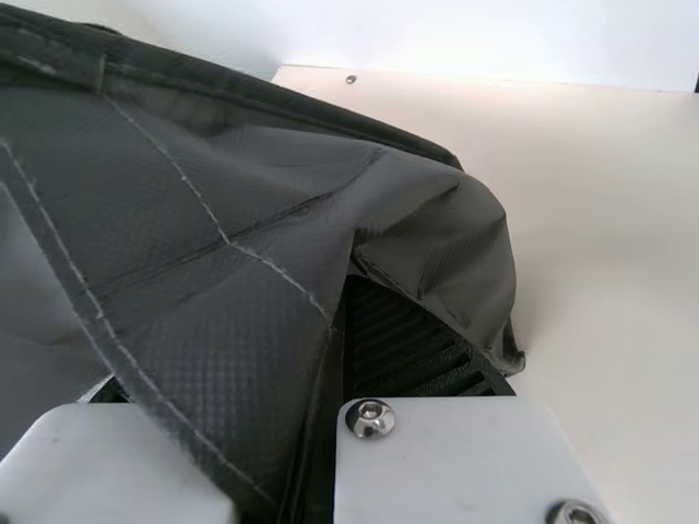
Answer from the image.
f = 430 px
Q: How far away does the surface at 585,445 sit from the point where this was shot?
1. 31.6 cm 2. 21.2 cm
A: 1. 31.6 cm
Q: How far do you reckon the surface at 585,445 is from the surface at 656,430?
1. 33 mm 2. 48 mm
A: 2. 48 mm
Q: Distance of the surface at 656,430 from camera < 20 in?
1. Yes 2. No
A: 1. Yes
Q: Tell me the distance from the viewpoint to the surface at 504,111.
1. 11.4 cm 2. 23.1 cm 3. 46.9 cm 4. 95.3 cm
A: 3. 46.9 cm
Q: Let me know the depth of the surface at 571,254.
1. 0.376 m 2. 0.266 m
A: 1. 0.376 m
